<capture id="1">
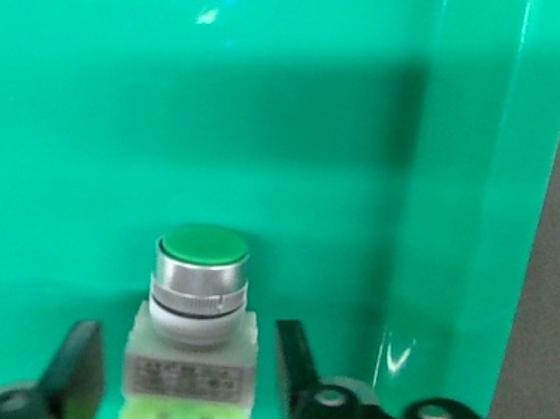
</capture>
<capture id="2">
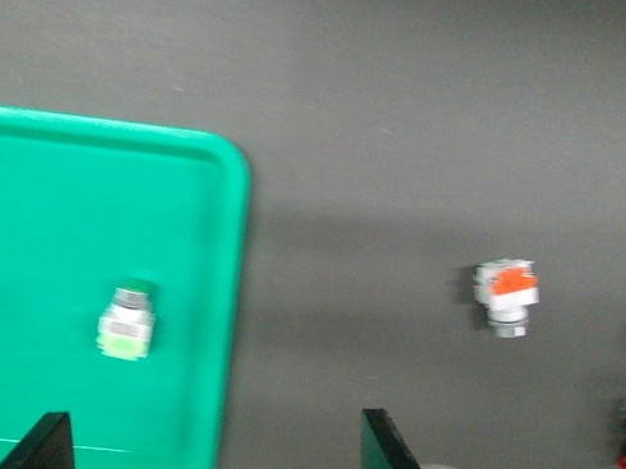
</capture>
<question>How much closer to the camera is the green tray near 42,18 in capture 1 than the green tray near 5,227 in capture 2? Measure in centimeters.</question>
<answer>25.2 centimetres</answer>
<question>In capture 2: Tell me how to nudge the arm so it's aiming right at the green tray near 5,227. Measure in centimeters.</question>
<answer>19.3 centimetres left; 6.5 centimetres up</answer>
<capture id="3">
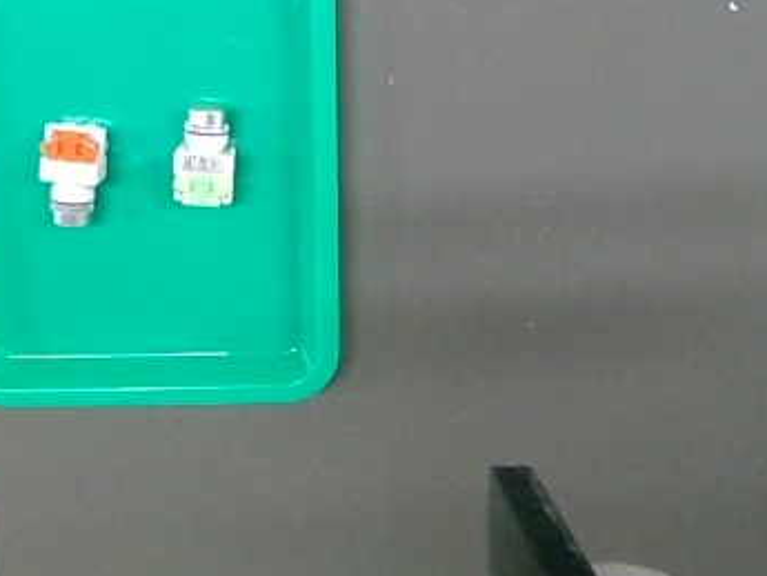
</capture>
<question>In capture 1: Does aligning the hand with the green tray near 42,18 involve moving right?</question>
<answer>no</answer>
